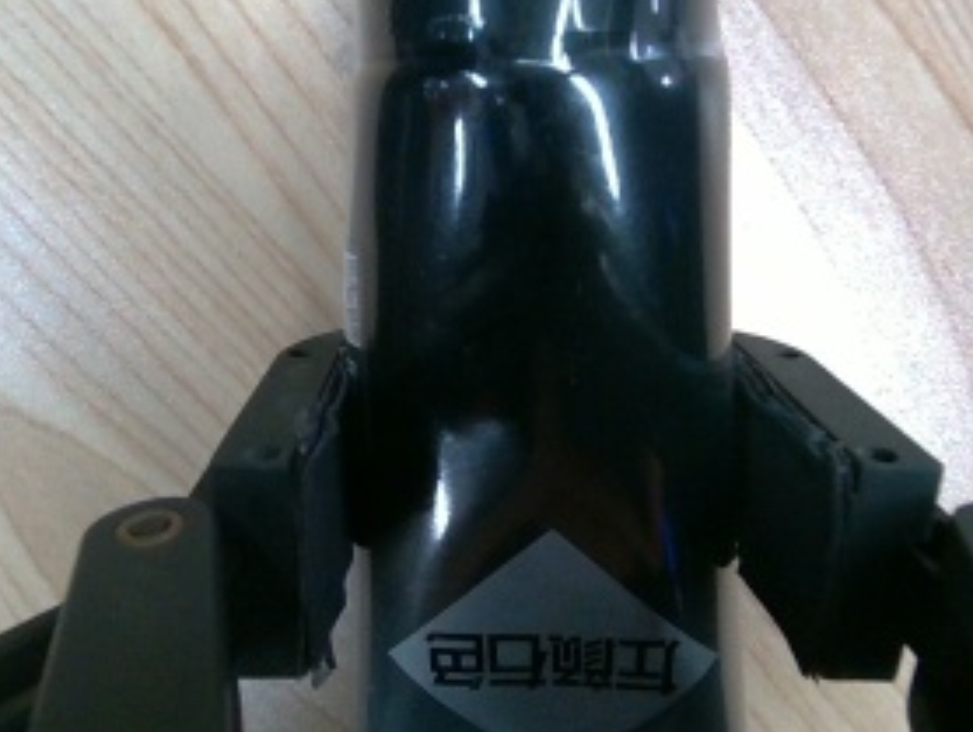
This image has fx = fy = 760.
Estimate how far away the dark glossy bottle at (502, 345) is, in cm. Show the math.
True size ≈ 3.5 cm
Endpoints: (359, 348), (726, 341)
Apparent size = √((726 - 359)² + (348 - 341)²) = 367 px
Depth = focal length × true size / apparent size = 760 × 3.5 / 367 = 7.2 cm
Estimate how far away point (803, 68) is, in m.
0.10
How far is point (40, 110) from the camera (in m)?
0.10
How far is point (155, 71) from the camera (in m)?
0.10
